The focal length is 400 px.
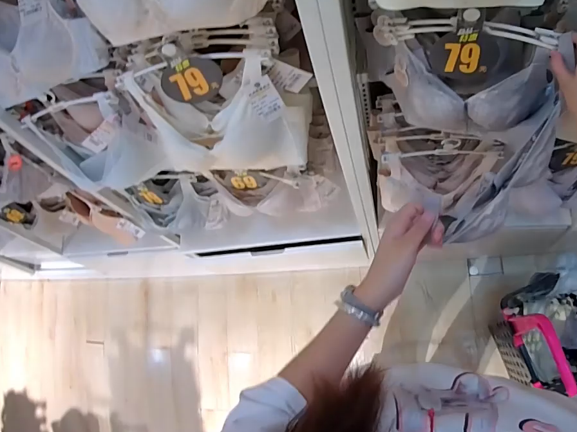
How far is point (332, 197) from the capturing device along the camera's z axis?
1016 millimetres

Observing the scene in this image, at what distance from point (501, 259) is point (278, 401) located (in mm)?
1318

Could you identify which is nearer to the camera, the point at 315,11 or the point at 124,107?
the point at 315,11

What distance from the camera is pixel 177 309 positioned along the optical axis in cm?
170.2

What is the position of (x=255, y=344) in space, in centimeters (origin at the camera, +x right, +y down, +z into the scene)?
(-15.0, 51.1, 155.3)

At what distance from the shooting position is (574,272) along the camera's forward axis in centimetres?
88.1

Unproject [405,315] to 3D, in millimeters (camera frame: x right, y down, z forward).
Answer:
(441, 387, 1440)

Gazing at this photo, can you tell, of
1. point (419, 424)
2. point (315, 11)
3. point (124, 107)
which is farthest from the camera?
point (124, 107)

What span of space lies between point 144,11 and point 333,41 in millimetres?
255

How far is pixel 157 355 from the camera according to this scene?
1.657 metres

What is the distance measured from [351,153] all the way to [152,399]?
4.872 ft

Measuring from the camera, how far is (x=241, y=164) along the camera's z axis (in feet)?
2.377

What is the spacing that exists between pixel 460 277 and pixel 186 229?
1033 mm

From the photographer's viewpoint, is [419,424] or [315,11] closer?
[419,424]

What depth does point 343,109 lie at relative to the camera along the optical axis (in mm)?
612

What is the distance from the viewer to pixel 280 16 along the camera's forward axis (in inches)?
25.69

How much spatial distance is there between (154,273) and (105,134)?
102.3 centimetres

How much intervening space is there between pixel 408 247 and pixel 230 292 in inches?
52.93

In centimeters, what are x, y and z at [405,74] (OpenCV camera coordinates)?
(17.6, -22.9, 58.7)

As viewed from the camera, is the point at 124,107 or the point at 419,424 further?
the point at 124,107

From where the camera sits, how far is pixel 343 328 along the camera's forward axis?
1.495 ft

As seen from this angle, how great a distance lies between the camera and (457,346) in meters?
1.358

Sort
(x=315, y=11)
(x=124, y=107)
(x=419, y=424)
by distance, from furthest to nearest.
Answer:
(x=124, y=107) → (x=315, y=11) → (x=419, y=424)
